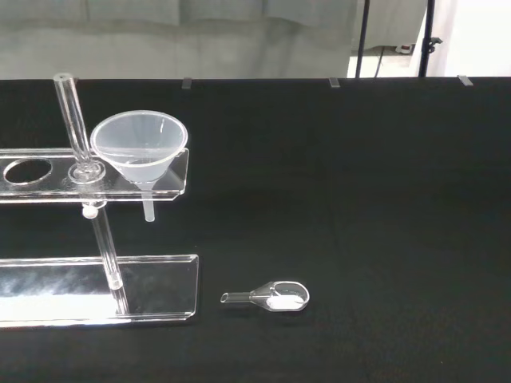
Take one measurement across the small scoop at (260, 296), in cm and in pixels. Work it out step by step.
Real size ≈ 10.6 cm
Opposite edges: (222, 296), (309, 296)
Size in pixels = 309 − 222 = 87 px
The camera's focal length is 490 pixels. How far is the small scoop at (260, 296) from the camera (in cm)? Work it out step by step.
Distance from the camera = focal length × real size / size in pixels = 490 × 10.6 / 87 = 59.7 cm
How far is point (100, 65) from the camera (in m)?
1.162
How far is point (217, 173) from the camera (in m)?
0.784
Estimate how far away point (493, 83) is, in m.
1.039
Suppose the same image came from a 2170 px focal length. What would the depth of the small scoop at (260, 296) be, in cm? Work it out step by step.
Distance from the camera = focal length × real size / size in pixels = 2170 × 10.6 / 87 = 264.4 cm
